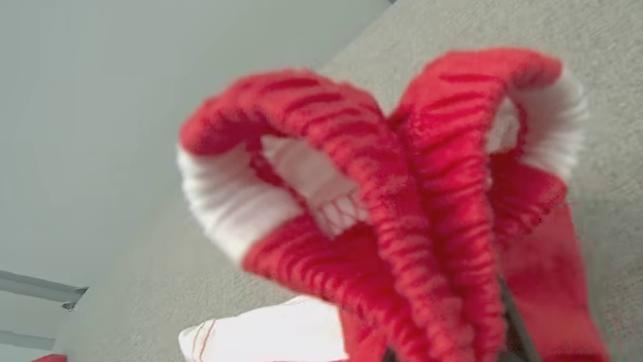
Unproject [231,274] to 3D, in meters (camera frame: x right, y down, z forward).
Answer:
(-0.059, 0.063, 0.356)

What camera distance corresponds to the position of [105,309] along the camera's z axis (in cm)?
56.0

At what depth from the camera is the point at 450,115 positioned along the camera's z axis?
0.261 feet

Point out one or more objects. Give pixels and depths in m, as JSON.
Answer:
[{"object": "ribbed elastic waistband", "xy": [441, 218], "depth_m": 0.076}]

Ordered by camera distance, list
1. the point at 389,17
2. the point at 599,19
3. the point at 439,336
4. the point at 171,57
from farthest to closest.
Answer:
the point at 171,57
the point at 389,17
the point at 599,19
the point at 439,336

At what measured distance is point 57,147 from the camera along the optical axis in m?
0.901

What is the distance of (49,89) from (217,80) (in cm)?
22.7

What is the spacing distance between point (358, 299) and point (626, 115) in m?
0.148

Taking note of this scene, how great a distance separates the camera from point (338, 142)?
74 millimetres

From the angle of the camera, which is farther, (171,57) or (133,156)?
(133,156)

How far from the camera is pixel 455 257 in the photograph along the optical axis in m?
0.074

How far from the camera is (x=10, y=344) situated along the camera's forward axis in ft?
3.617

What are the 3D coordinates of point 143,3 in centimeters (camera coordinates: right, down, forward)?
(-21.1, -21.4, 70.9)

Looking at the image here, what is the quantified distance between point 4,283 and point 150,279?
2.774ft

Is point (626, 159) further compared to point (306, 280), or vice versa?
point (626, 159)

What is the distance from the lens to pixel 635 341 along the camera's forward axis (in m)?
0.136

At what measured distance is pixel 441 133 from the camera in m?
0.079

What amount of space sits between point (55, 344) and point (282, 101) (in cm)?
72.0
